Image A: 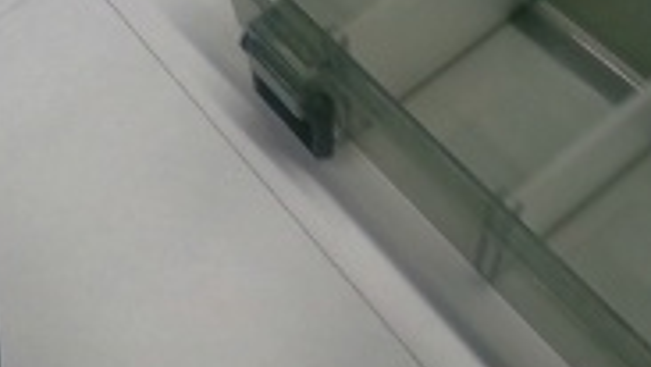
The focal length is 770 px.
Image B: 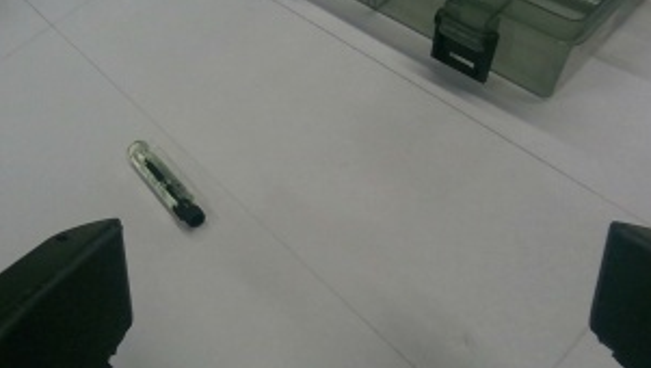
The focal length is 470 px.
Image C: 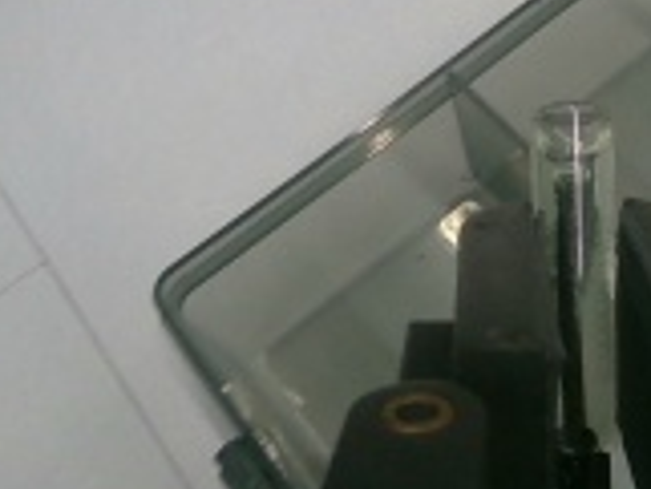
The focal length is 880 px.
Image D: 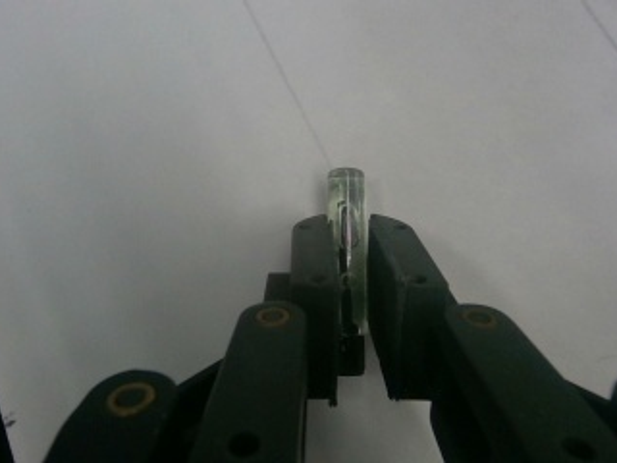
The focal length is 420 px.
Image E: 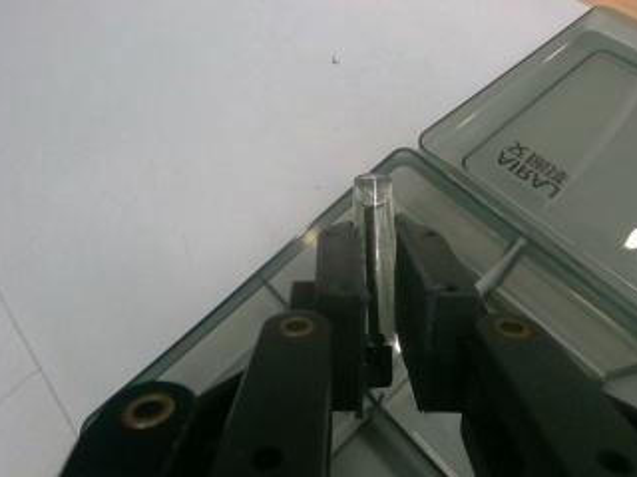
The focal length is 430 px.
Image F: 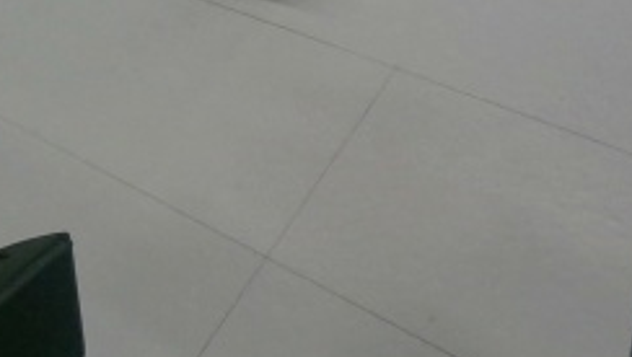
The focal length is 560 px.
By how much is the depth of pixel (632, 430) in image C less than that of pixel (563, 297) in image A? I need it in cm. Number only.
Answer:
5.2
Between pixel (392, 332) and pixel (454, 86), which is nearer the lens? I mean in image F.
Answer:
pixel (392, 332)
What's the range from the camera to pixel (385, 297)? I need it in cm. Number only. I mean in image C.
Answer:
18.4
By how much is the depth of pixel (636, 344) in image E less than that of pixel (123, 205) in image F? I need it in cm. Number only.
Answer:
5.7
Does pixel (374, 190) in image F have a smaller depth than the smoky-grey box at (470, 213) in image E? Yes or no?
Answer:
no
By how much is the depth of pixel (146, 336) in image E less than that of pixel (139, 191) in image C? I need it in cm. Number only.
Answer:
4.4
